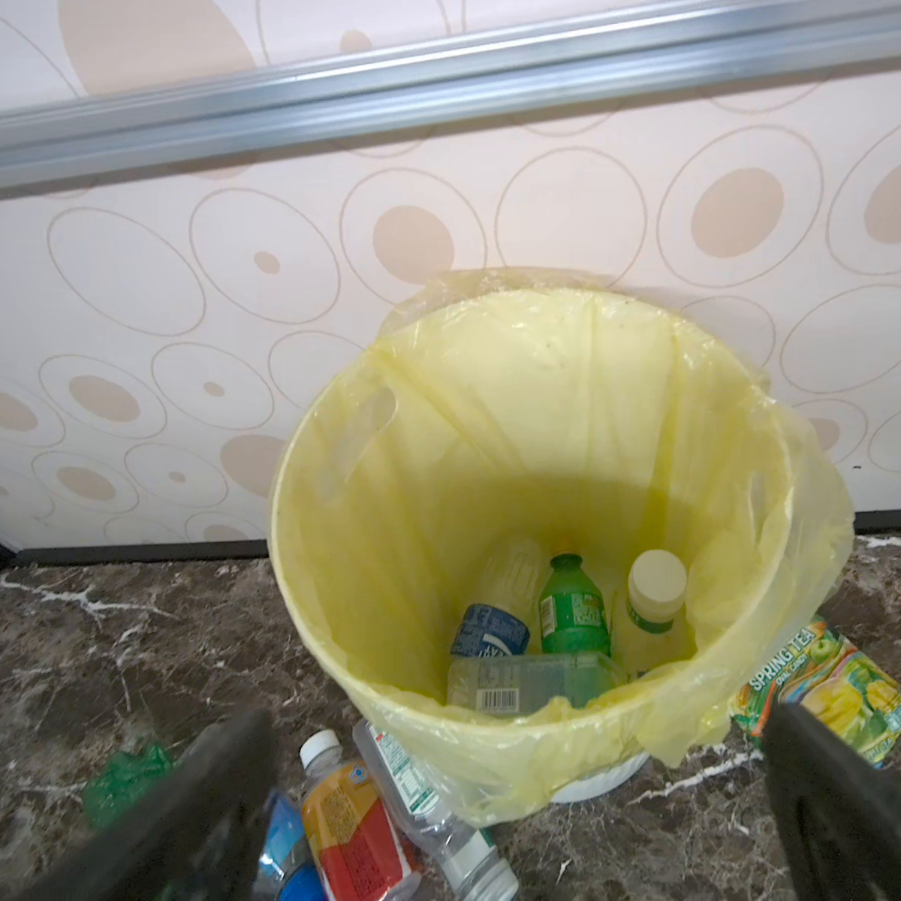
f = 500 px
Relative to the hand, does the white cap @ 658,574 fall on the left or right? I'd say right.
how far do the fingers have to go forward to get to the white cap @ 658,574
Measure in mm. Close to 215mm.
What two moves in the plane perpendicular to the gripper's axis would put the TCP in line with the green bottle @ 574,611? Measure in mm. The gripper should go 51mm right and 231mm down.
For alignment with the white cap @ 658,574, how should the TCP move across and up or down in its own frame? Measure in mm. The gripper should go 101mm right and 146mm down.
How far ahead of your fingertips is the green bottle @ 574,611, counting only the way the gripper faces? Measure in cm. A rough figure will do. About 27cm, forward only.
